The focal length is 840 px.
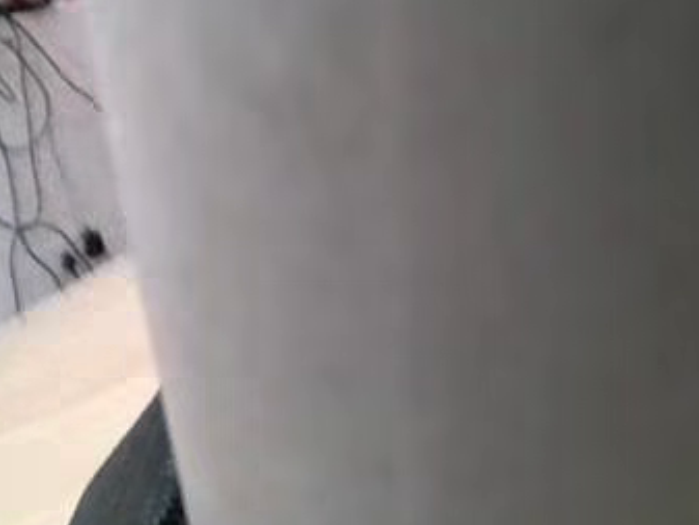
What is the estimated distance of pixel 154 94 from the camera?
5.0 cm

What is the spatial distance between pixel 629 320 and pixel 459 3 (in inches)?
0.77

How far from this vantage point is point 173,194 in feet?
0.174

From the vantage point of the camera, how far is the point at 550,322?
1.84 inches

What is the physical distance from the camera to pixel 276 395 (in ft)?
0.180

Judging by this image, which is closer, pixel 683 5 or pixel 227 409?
pixel 683 5

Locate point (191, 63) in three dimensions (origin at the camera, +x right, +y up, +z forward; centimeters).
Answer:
(-0.9, 1.1, 4.7)

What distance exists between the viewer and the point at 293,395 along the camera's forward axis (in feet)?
0.178

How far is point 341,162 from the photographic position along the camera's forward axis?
4.6cm

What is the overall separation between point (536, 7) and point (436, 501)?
0.031 meters

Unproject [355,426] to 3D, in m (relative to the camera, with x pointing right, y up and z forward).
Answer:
(0.000, -0.010, 0.053)

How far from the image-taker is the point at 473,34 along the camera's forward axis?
0.041m

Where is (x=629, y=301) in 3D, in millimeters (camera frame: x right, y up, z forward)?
(15, -2, 45)

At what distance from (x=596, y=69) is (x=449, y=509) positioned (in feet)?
0.096

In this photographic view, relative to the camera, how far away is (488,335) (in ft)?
0.157

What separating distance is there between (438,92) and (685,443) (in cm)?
2.6

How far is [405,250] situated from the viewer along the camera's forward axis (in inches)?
1.84

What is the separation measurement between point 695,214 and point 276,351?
0.086ft
